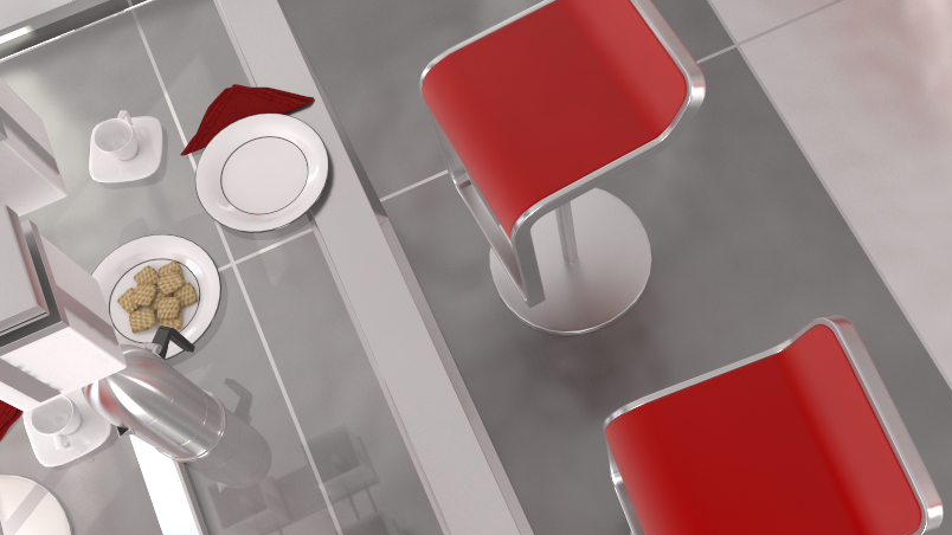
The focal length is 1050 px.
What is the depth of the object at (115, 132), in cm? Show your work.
Edge pixels: (121, 110), (121, 160)
Real size ≈ 8.0 cm
Apparent size = 160 - 110 = 50 px
Distance = focal length · real size / apparent size = 1050 · 8.0 / 50 = 168.0 cm
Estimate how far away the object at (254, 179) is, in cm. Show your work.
Edge pixels: (196, 172), (329, 172)
Real size ≈ 21.3 cm
Apparent size = 329 - 196 = 133 px
Distance = focal length · real size / apparent size = 1050 · 21.3 / 133 = 168.2 cm
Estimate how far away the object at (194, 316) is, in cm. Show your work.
Edge pixels: (93, 276), (219, 276)
Real size ≈ 19.5 cm
Apparent size = 219 - 93 = 126 px
Distance = focal length · real size / apparent size = 1050 · 19.5 / 126 = 162.5 cm
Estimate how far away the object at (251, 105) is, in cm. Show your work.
Edge pixels: (181, 153), (313, 98)
Real size ≈ 23.6 cm
Apparent size = √((313 - 181)² + (153 - 98)²) = 143 px
Distance = focal length · real size / apparent size = 1050 · 23.6 / 143 = 173.3 cm
